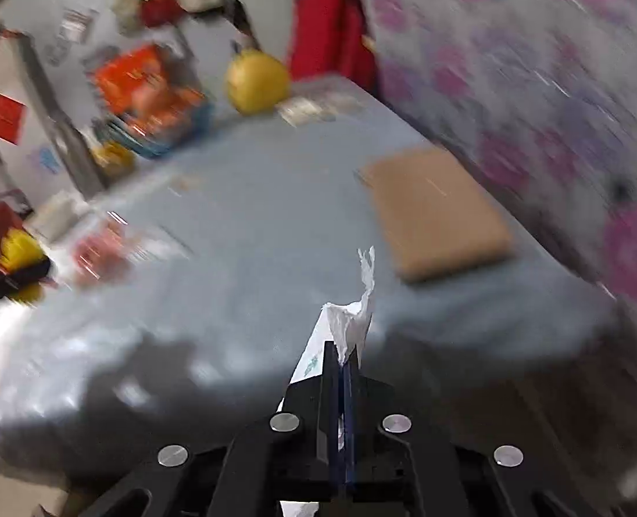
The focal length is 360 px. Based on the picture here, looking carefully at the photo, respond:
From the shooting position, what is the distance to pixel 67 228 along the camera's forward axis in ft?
1.867

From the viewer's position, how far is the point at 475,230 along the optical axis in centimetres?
22.3

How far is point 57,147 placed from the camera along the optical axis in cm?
58.5

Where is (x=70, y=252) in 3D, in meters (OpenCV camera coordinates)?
(-0.403, -0.010, 0.478)

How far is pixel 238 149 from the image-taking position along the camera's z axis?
0.553m

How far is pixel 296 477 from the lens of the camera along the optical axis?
0.216ft

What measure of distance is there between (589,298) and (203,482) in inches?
10.54

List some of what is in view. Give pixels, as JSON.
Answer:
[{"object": "white flower-printed paper napkin", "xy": [347, 326]}]

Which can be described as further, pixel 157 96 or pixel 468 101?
pixel 157 96

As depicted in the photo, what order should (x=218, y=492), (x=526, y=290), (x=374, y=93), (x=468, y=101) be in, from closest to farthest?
(x=218, y=492) → (x=526, y=290) → (x=468, y=101) → (x=374, y=93)

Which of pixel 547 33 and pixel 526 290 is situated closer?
pixel 526 290

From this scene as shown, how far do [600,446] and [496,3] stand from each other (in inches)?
22.49

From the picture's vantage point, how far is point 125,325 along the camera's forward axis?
0.295 m

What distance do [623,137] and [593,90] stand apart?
0.182 feet

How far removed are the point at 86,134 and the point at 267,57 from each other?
1.965 metres

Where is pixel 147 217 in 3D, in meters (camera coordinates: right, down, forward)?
(-0.241, -0.058, 0.462)

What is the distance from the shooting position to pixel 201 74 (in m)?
2.288

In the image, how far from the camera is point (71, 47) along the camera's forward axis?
184.8 centimetres
